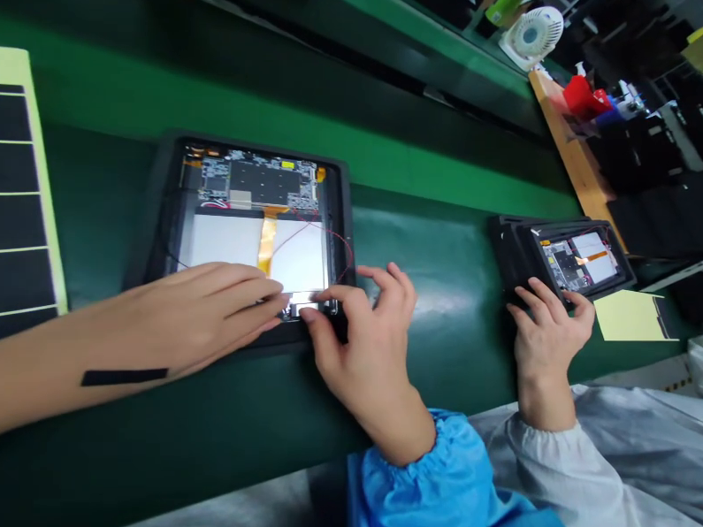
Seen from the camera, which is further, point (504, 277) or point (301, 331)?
point (504, 277)

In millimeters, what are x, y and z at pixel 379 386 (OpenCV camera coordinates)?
(22, 119, 213)

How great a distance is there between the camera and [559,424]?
28.7cm

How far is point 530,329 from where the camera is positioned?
0.300 metres

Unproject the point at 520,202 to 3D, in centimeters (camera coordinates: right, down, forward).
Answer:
(30.0, -14.4, 43.1)

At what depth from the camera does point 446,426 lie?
0.788ft

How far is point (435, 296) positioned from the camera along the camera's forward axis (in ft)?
1.076

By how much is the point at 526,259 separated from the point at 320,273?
0.897 feet

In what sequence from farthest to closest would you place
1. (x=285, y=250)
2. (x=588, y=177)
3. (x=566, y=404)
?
(x=588, y=177) > (x=566, y=404) > (x=285, y=250)

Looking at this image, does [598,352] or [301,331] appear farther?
[598,352]

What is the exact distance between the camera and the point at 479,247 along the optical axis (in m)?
0.368

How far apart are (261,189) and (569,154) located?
0.713 meters

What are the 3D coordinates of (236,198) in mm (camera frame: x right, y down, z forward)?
(-96, -75, 261)

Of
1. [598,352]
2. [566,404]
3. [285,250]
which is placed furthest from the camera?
[598,352]

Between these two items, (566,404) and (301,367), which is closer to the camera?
(301,367)

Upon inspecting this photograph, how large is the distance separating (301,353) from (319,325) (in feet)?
0.137

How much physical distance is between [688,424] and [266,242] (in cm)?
68.7

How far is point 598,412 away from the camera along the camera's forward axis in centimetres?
42.5

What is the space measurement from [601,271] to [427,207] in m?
0.317

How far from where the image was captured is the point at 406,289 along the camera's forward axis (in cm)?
24.0

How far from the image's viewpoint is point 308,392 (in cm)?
26.5

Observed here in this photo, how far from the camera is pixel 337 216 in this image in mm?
290

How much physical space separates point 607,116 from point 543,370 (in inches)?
40.77
